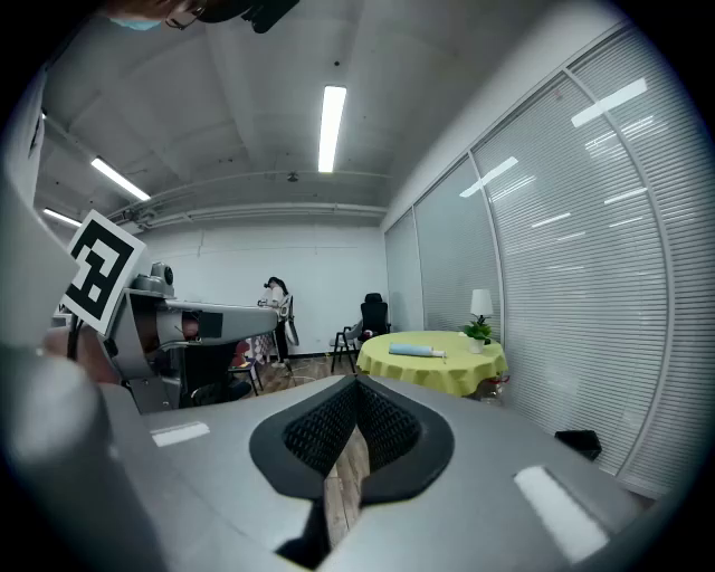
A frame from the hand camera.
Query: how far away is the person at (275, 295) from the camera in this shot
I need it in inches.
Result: Maybe 103 in.
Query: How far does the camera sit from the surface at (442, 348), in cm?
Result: The depth is 103 cm.
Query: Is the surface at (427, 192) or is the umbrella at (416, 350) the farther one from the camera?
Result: The surface at (427, 192) is more distant.
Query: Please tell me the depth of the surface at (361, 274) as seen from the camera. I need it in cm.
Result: It's about 335 cm away.
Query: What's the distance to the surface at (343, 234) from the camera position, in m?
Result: Somewhere near 3.38 m.
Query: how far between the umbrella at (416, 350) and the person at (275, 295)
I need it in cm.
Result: It comes to 241 cm.
